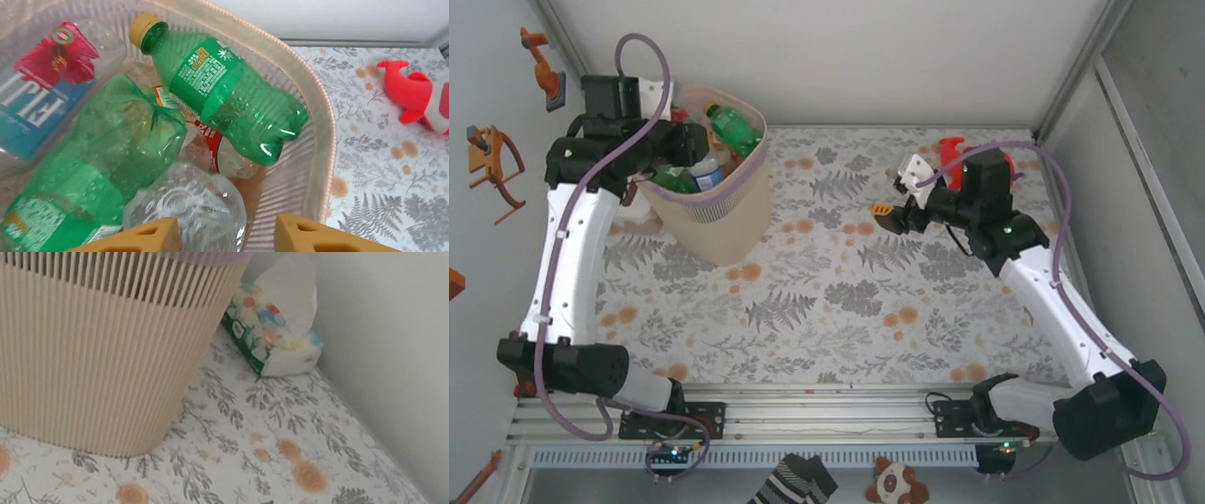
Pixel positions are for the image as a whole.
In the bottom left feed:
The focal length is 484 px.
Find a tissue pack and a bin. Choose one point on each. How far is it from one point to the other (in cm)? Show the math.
Tissue pack: pixel (280, 322), depth ≈ 64.0 cm
Bin: pixel (91, 322), depth ≈ 35.7 cm
Offset across the image ≈ 20.0 cm
Depth offset = 64.0 - 35.7 = 28.3 cm
Distance = √(offset across the image² + depth offset²) = √(20.0² + 28.3²) = 34.7 cm
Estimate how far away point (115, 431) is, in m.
0.454
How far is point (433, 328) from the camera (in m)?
0.575
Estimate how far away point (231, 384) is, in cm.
61.5
